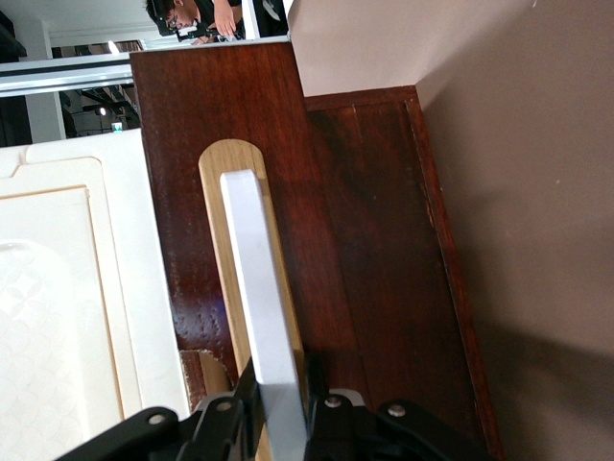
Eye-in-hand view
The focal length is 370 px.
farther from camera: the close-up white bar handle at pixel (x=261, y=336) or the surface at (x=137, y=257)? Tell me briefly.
the surface at (x=137, y=257)
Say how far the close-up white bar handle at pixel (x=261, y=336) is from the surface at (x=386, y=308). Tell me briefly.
Just about 0.156 m.
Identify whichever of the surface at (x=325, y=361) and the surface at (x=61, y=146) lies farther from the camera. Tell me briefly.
The surface at (x=61, y=146) is further.
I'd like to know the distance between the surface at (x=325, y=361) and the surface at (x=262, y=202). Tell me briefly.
They're about 0.082 m apart.
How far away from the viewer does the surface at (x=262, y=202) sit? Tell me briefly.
Close to 0.140 m.
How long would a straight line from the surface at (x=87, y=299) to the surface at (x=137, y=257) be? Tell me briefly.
Straight line: 0.041 m.
